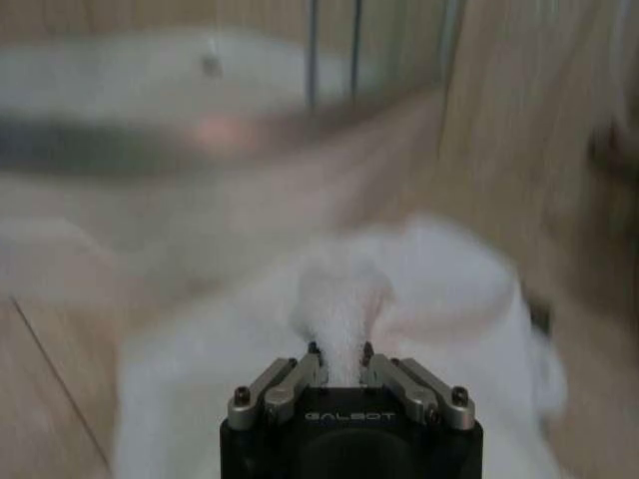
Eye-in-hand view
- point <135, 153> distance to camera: 250 mm.
